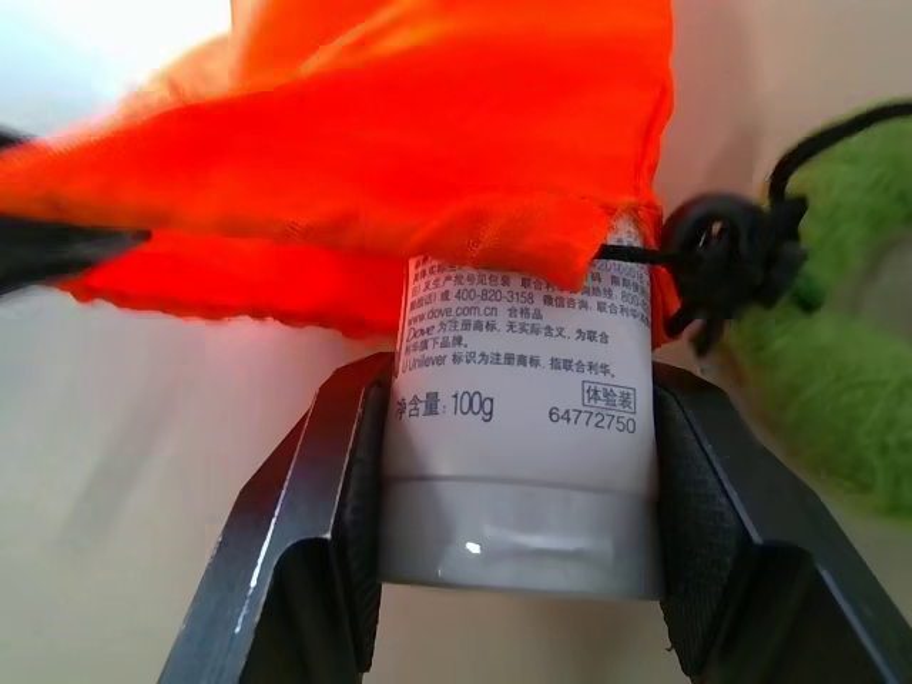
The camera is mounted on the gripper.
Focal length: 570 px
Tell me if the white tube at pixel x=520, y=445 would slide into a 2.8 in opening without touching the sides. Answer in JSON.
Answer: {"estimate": true}
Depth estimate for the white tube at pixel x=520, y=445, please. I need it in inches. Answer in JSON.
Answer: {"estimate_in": 3}
